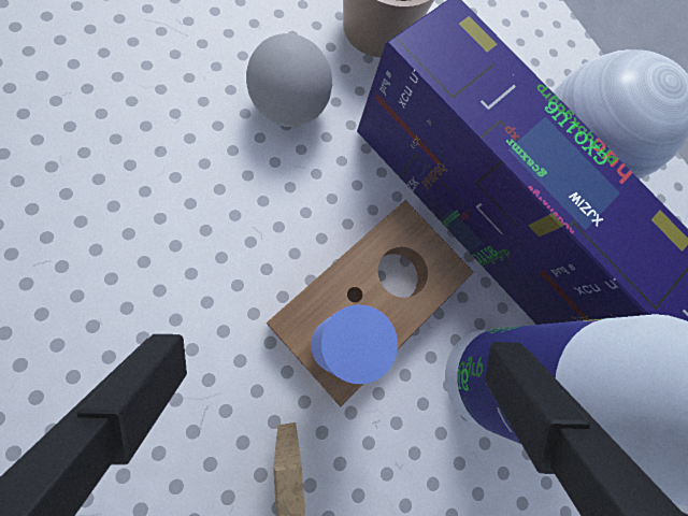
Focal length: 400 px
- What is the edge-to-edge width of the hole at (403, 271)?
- Around 2.5 cm
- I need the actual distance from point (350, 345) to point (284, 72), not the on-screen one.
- Around 12.6 cm
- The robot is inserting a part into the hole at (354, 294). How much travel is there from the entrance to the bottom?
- Around 1.1 cm
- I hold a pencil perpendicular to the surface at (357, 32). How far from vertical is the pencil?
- Around 81°
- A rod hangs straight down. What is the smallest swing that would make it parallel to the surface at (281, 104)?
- Around 24°
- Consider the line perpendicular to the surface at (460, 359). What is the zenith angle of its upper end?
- Around 89°
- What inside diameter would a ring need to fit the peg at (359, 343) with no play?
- Around 2.5 cm
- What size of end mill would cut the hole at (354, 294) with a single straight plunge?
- Around 0.8 cm
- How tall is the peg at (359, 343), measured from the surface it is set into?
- Around 5.4 cm
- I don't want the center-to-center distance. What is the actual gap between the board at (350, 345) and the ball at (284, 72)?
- Around 6.1 cm
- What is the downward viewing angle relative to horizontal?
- Around 75°
